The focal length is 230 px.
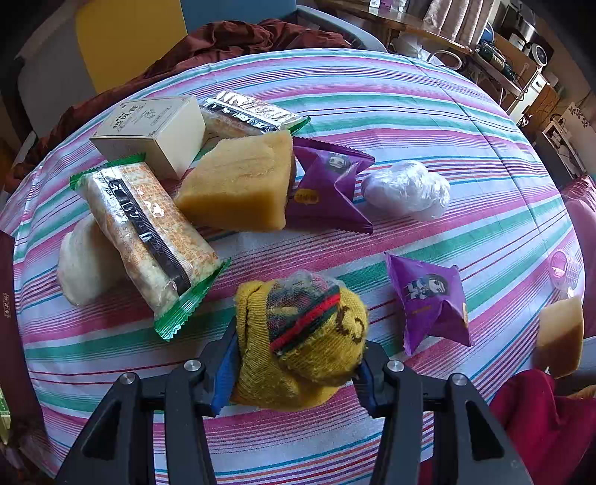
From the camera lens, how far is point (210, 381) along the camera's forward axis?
0.069m

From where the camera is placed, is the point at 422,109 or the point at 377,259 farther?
the point at 422,109

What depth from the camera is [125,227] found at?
9.0 cm

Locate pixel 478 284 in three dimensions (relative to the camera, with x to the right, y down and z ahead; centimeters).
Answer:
(14.2, 1.9, 13.3)

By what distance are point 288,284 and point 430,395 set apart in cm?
7.3

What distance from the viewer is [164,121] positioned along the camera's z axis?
118 mm

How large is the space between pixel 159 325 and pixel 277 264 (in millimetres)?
76

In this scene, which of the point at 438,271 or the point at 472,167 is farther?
the point at 472,167

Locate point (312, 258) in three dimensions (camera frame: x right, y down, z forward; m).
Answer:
(0.012, -0.001, 0.139)

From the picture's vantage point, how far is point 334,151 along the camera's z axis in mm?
133

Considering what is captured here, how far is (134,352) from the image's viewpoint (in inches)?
4.57

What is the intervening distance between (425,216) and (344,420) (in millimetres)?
138

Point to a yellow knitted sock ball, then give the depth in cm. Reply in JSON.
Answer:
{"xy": [302, 340], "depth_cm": 7.9}

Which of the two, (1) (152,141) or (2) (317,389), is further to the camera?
(1) (152,141)

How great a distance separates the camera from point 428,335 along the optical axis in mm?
110

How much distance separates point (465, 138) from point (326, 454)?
13.21 inches

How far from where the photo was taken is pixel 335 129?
0.178 meters

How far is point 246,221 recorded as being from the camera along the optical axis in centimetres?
11.8
